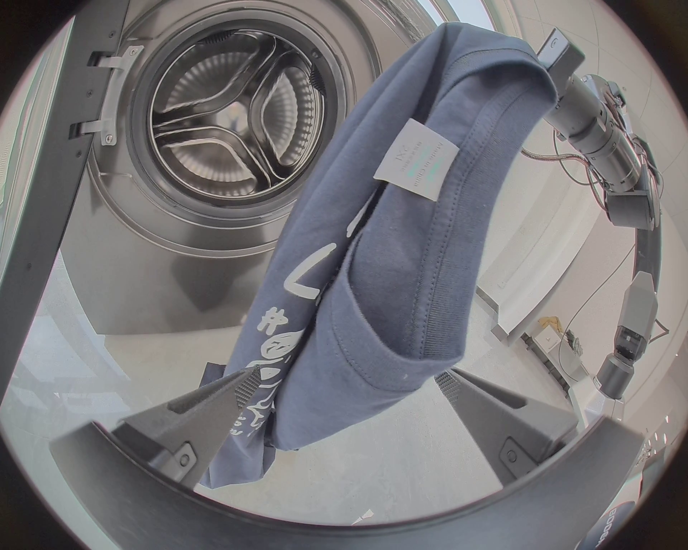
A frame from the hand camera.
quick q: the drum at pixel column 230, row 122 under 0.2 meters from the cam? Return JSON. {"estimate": false}
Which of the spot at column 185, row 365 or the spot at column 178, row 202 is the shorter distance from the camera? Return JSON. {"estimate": "spot at column 178, row 202"}
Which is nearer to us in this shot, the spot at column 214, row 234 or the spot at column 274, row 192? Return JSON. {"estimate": "spot at column 214, row 234"}
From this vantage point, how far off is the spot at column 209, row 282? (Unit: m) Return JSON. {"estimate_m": 0.310}
